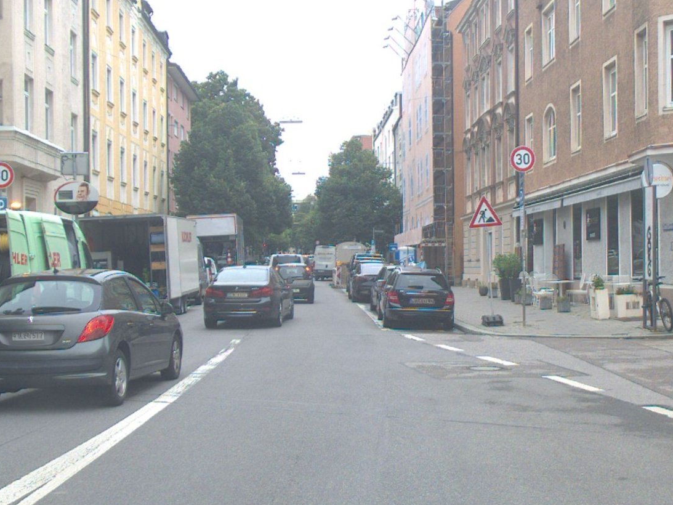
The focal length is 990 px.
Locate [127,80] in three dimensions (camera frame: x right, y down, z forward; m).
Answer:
(-12.23, -9.57, 59.17)

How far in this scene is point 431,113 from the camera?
196 feet

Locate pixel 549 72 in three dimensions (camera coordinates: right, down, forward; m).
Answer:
(7.69, -6.20, 35.63)

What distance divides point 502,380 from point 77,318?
18.1 ft

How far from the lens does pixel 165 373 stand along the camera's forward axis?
13469mm

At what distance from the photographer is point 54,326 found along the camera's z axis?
1067 cm

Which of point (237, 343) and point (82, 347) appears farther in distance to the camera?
point (237, 343)

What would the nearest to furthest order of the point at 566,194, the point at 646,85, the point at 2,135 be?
the point at 646,85 < the point at 566,194 < the point at 2,135

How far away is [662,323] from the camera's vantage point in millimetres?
21692

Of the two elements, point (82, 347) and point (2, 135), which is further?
point (2, 135)

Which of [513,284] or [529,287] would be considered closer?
[513,284]

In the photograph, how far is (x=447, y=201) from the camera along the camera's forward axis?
6245 centimetres

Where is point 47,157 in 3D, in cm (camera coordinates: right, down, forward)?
(-1115, -348, 3919)

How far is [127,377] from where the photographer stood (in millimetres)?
11370

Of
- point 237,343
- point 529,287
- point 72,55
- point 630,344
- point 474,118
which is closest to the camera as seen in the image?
point 630,344

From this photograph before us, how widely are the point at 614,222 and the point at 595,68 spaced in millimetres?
4549

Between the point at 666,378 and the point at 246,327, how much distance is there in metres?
13.1

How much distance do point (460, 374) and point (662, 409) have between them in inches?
147

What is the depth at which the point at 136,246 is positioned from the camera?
34.4m

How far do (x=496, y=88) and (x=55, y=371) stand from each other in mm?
37972

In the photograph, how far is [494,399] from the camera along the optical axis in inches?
445

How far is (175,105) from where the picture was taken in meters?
80.4

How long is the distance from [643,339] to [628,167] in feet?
25.8
